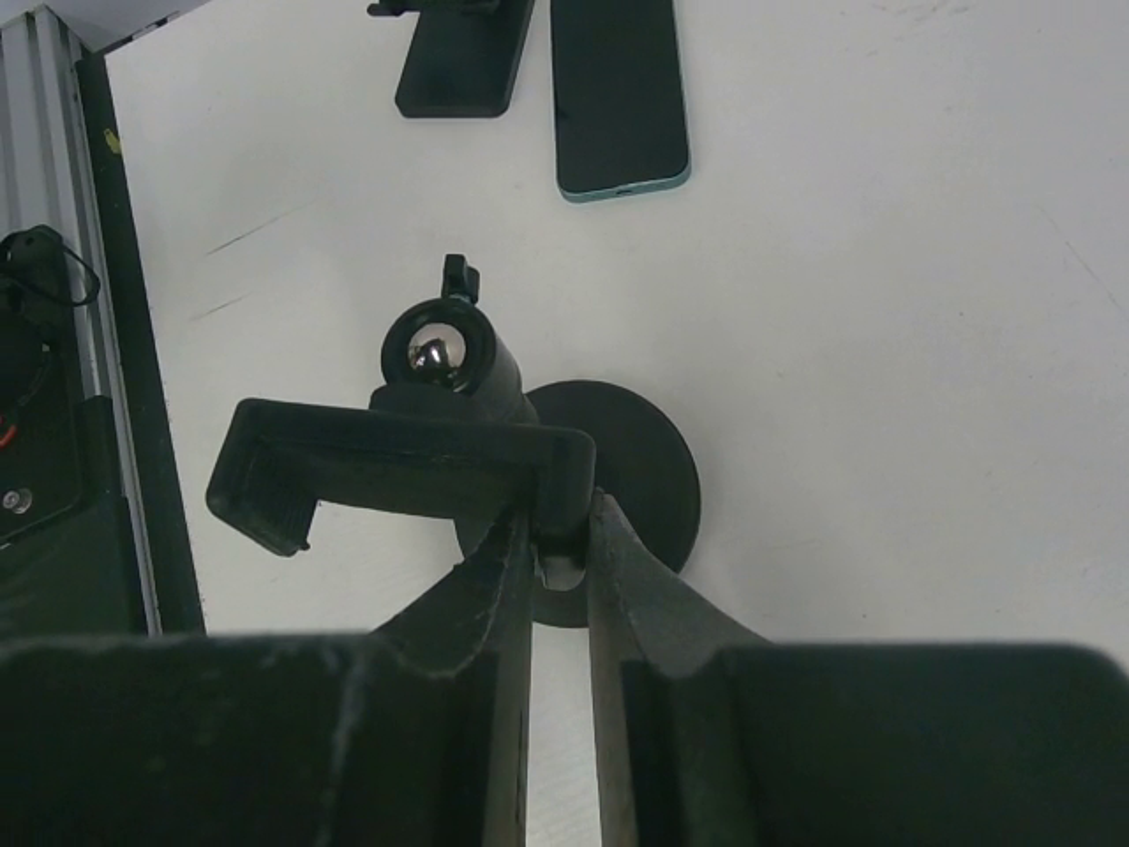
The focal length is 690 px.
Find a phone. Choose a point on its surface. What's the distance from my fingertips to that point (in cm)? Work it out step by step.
Where the fingertips would meet: pixel (560, 514), depth: about 14.9 cm
Phone: pixel (618, 69), depth: about 37.7 cm
Forward = object depth - fingertip depth = 37.7 - 14.9 = 22.8 cm
Right of the fingertips: about 3.0 cm
Down from the fingertips: about -21.8 cm
Straight-line distance = sqrt(forward^2 + right^2 + down^2) = sqrt(22.8^2 + 3.0^2 + (-21.8)^2) = 31.7 cm
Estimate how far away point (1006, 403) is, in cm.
29.0
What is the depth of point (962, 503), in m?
0.28
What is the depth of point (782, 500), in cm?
29.7
